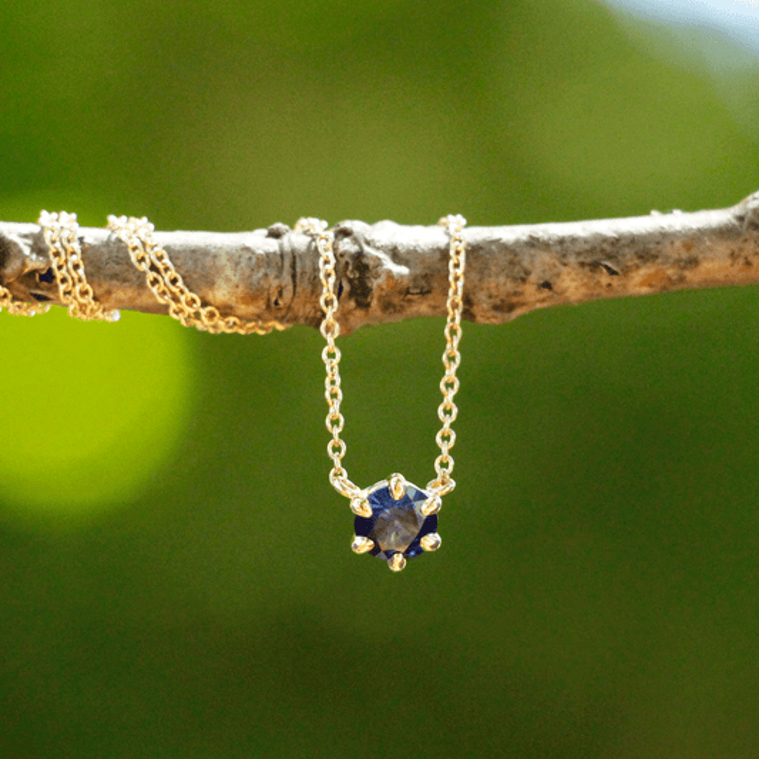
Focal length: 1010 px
Looking through the camera, the pendant at (396,521) is about 6.4cm away.
